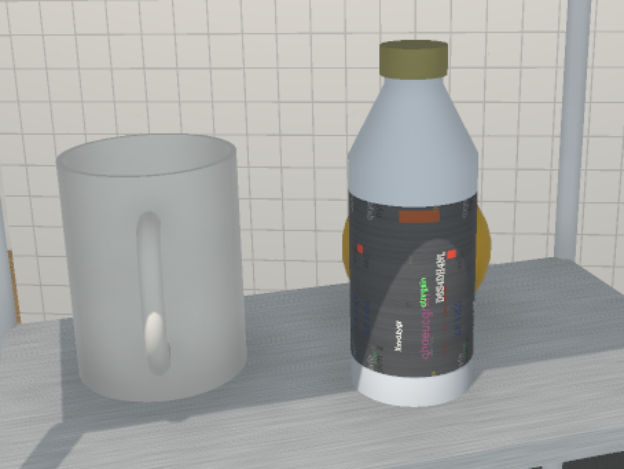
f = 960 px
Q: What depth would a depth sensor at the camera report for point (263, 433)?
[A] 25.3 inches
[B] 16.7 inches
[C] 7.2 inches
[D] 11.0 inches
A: [B] 16.7 inches
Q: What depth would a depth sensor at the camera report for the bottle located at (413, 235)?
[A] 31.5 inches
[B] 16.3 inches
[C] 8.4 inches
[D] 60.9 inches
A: [B] 16.3 inches
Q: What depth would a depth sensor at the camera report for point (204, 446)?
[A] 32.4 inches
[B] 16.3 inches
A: [B] 16.3 inches
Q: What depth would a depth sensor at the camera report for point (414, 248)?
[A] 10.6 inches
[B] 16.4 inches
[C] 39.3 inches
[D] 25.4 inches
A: [B] 16.4 inches
